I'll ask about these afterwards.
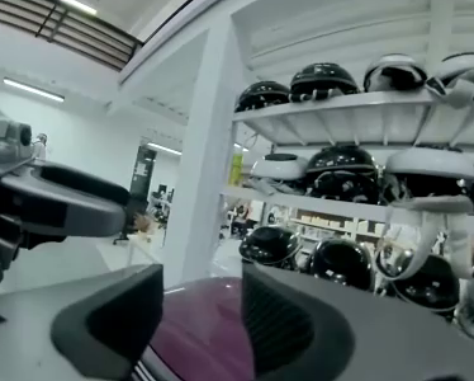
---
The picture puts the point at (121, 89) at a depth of 251 centimetres.
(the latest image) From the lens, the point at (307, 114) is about 90 centimetres away.
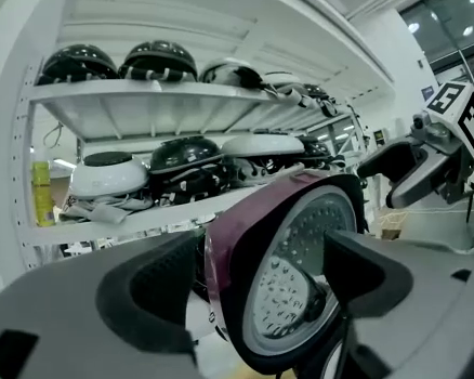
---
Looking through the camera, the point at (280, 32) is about 98 centimetres away.
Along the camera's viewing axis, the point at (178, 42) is 117 centimetres out.
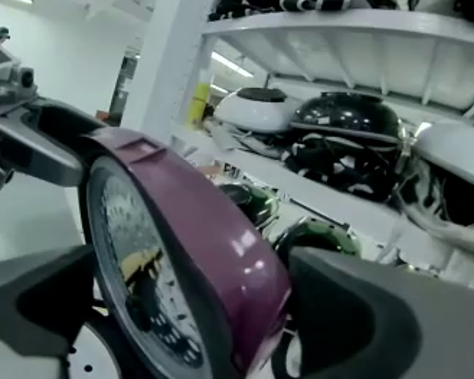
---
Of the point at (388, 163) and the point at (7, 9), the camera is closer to the point at (388, 163).
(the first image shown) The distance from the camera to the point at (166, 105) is 328 centimetres.
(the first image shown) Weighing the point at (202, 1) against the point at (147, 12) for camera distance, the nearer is the point at (202, 1).
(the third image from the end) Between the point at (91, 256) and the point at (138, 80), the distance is 246 centimetres.
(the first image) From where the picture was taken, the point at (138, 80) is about 201 centimetres away.
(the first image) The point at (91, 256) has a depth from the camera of 208 centimetres.
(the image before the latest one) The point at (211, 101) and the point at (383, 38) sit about 497 centimetres from each other.
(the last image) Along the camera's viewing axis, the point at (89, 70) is 306 centimetres out.
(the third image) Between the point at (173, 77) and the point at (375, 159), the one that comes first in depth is the point at (375, 159).
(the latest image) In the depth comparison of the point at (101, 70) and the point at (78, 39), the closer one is the point at (78, 39).
